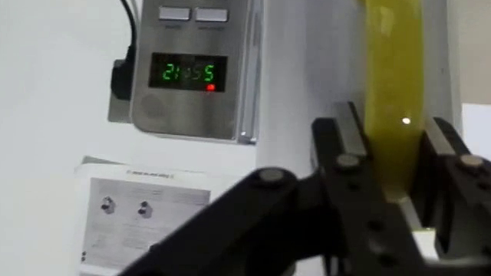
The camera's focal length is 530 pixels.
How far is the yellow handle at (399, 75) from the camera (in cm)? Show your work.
True size ≈ 1.6 cm
Endpoints: (366, 78), (423, 74)
Size in pixels = sqrt((423 - 366)^2 + (78 - 74)^2) = 57 px
Distance from the camera = focal length * true size / size in pixels = 530 * 1.6 / 57 = 14.9 cm
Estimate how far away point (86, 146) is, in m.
0.721
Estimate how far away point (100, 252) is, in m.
0.695
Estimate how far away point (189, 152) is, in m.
0.686
